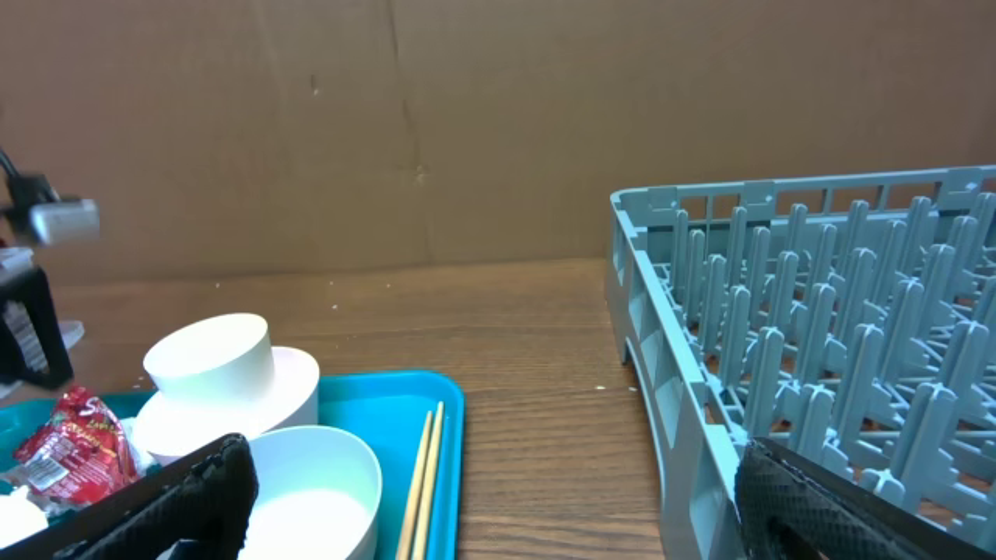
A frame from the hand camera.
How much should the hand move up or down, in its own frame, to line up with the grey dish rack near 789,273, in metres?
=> down 0.083
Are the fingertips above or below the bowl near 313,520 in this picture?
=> above
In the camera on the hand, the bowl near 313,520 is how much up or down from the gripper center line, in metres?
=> down 0.187
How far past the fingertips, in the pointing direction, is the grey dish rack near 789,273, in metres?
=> 0.276
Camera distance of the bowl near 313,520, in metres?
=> 0.301
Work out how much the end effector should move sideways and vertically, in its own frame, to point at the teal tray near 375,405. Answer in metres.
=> left 0.096, then down 0.188
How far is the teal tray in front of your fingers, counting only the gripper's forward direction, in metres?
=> 0.251
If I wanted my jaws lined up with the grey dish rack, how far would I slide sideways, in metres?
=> right 0.222
